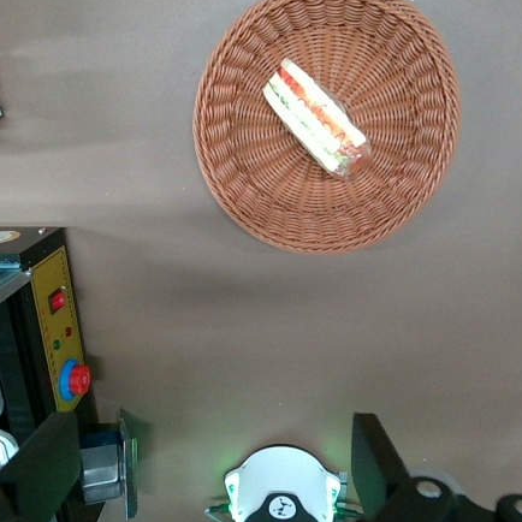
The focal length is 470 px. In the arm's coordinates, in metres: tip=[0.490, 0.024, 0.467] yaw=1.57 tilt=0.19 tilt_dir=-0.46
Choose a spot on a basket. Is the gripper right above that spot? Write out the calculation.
Basket: pixel (262, 206)
Where the gripper would land: (271, 193)
Error right in the image ~ -0.010 m
Error up in the image ~ -0.014 m
Image right, in the arm's axes = (cos(yaw), sin(yaw)) = (cos(1.57), sin(1.57)) = (0.001, 1.000)
Image up, in the arm's axes = (-sin(yaw), cos(yaw)) = (-1.000, 0.001)
Move = error right * image right + error up * image up = -0.010 * (0.001, 1.000) + (-0.014) * (-1.000, 0.001) = (0.014, -0.010) m
Target = tip + move = (0.490, 0.024) + (0.014, -0.010) = (0.504, 0.014) m
Length of the move = sqrt(0.014**2 + (-0.010)**2) = 0.017 m
Lined up (within 0.02 m)? 0.017 < 0.02, so yes
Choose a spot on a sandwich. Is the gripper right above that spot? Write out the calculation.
Sandwich: pixel (313, 117)
Where the gripper would land: (271, 193)
Error right in the image ~ 0.046 m
Error up in the image ~ 0.094 m
Image right, in the arm's axes = (cos(yaw), sin(yaw)) = (cos(1.57), sin(1.57)) = (0.001, 1.000)
Image up, in the arm's axes = (-sin(yaw), cos(yaw)) = (-1.000, 0.001)
Move = error right * image right + error up * image up = 0.046 * (0.001, 1.000) + 0.094 * (-1.000, 0.001) = (-0.094, 0.046) m
Target = tip + move = (0.490, 0.024) + (-0.094, 0.046) = (0.396, 0.070) m
Length of the move = sqrt((-0.094)**2 + 0.046**2) = 0.105 m
Lined up (within 0.02 m)? 0.105 >= 0.02, so no
